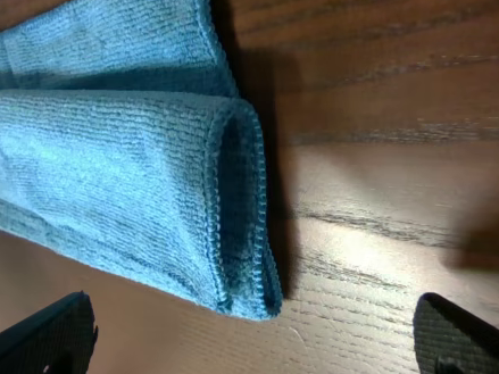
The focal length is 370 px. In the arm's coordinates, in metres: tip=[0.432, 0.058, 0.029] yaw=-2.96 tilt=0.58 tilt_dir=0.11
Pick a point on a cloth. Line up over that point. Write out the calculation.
Cloth: at (105, 119)
Spot straight below the gripper: (314, 250)
Offset right in the image: about -0.075 m
Offset up in the image: about 0.040 m
Image right, in the arm's axes = (cos(yaw), sin(yaw)) = (cos(-2.96), sin(-2.96)) = (-0.984, -0.181)
Image up, in the arm's axes = (-sin(yaw), cos(yaw)) = (0.181, -0.984)
Move = offset right * image right + offset up * image up = -0.075 * (-0.984, -0.181) + 0.040 * (0.181, -0.984) = (0.081, -0.026) m
Goal = tip + move = (0.432, 0.058) + (0.081, -0.026) = (0.513, 0.032) m
Distance to move = sqrt(0.081^2 + (-0.026)^2) = 0.085 m
Already lined up (within 0.02 m)? 0.085 >= 0.02, so no
